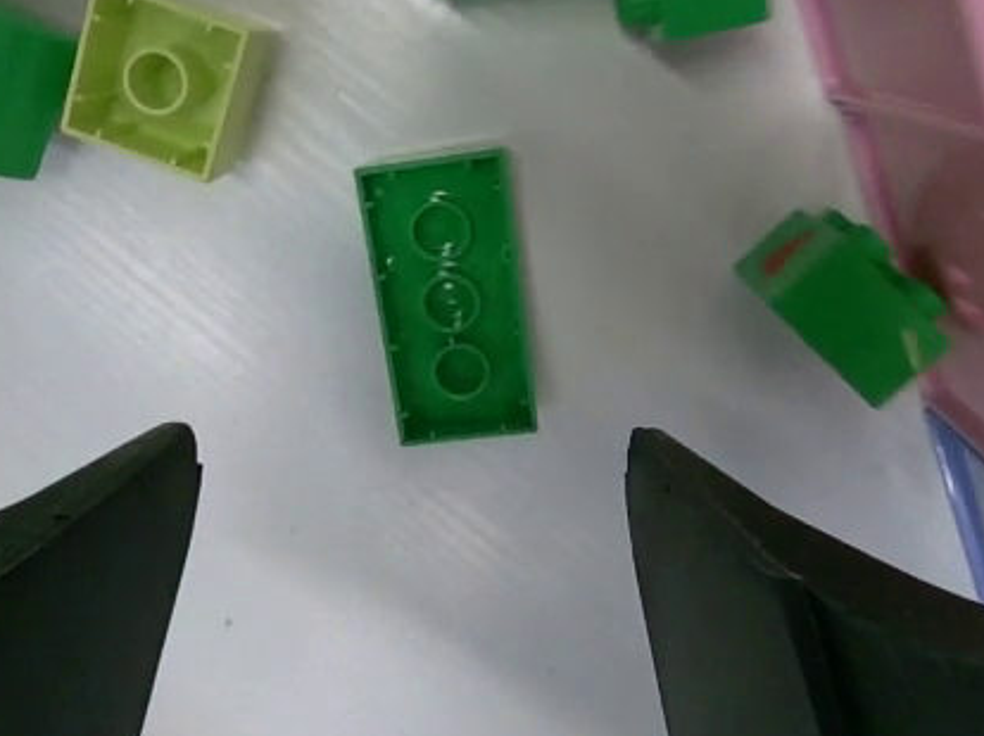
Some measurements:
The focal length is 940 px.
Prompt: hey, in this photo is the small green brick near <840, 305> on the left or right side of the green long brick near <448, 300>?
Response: right

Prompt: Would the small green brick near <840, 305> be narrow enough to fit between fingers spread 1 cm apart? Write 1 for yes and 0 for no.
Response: 0

